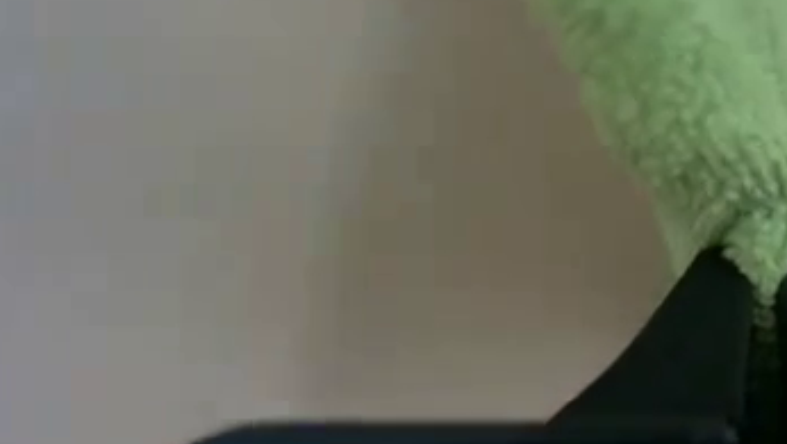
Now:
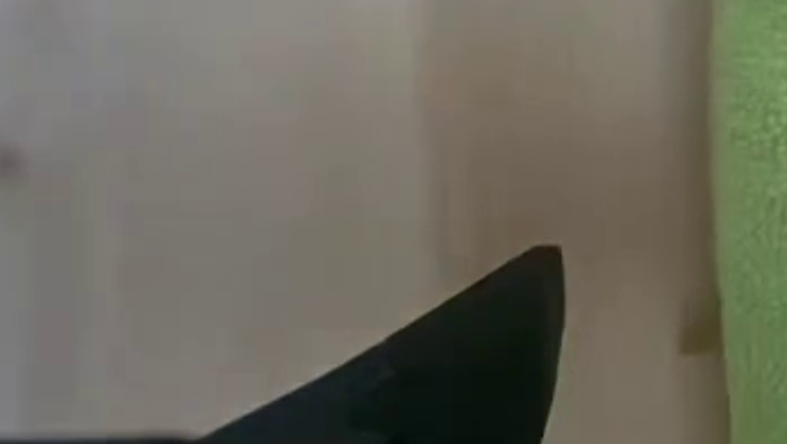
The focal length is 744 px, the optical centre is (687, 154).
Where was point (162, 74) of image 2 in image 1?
out of view
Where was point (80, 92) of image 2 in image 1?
out of view
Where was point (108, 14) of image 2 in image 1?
out of view
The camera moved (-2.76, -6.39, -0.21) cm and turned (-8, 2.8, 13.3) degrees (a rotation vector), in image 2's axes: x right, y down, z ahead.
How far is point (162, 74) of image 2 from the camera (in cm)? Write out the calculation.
Same point in image 1: out of view, so can't triangulate
Depth: about 12.6 cm
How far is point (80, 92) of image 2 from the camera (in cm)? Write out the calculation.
Same point in image 1: out of view, so can't triangulate
Depth: about 12.3 cm
